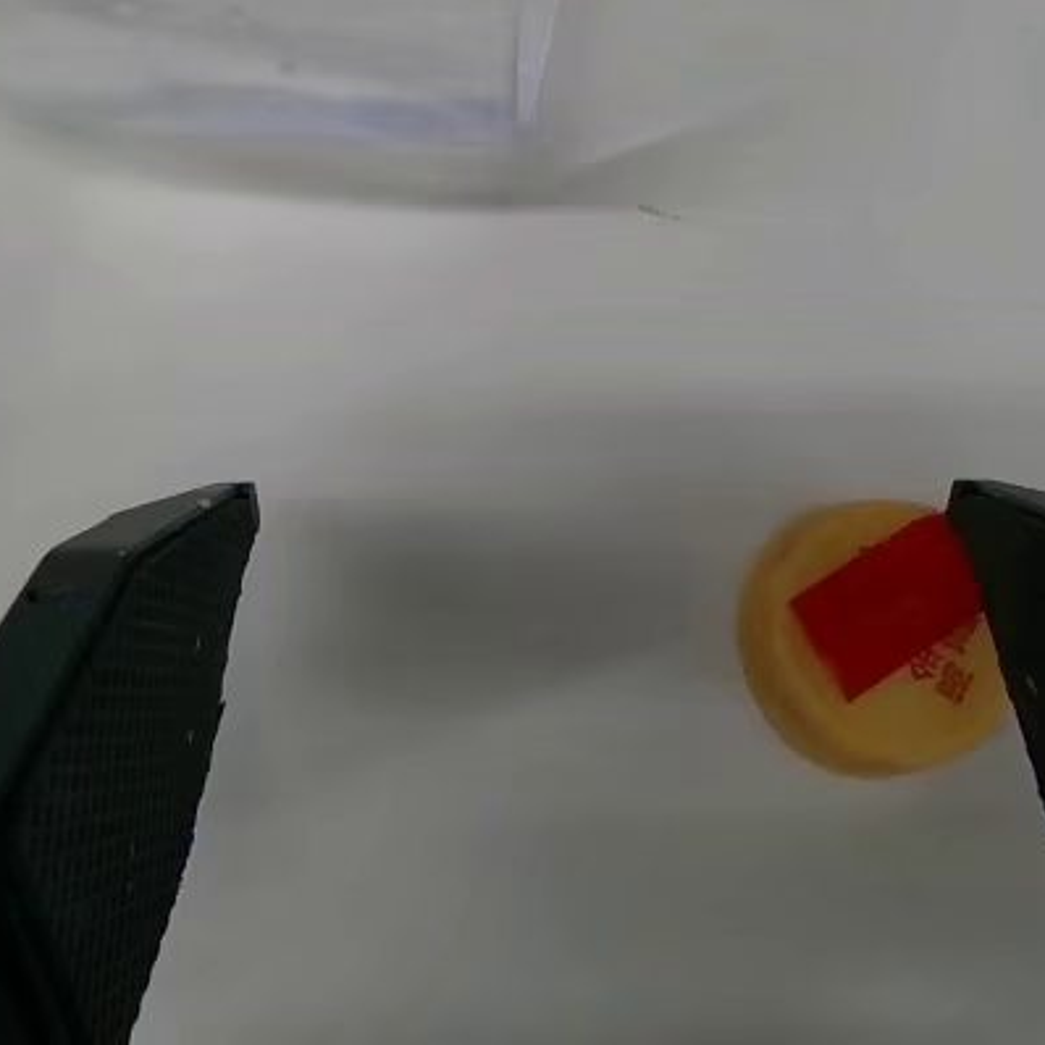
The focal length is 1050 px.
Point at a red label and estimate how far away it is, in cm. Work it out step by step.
Position in the image: (907, 597)
Endpoints: (862, 554), (950, 700)
Apparent size = √((950 − 862)² + (700 − 554)²) = 170 px
True size ≈ 1.7 cm
Depth = focal length × true size ÷ apparent size = 1050 × 1.7 ÷ 170 = 10.5 cm
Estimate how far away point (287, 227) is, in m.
0.14
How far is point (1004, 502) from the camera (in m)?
0.09
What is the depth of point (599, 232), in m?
0.14
